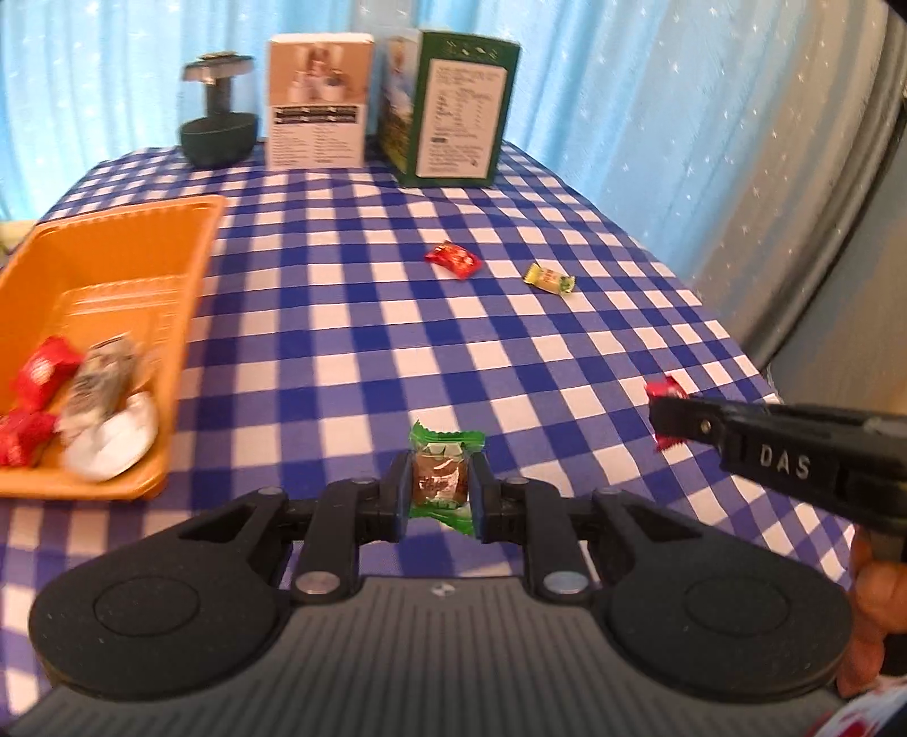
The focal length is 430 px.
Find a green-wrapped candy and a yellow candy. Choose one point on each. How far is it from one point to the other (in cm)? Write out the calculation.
Green-wrapped candy: at (441, 476), depth ~ 13.8 cm
Yellow candy: at (549, 278), depth ~ 38.7 cm
Gap in the image plane ~ 15.4 cm
Depth gap = 38.7 - 13.8 = 24.9 cm
Total distance = sqrt(gap in the image plane**2 + depth gap**2) = sqrt(15.4**2 + 24.9**2) = 29.3 cm
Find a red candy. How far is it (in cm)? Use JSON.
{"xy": [454, 259], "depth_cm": 37.7}
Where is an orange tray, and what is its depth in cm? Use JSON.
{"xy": [142, 293], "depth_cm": 30.1}
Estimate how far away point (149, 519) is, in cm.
18.4
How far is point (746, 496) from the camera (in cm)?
25.1
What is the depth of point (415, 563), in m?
0.201
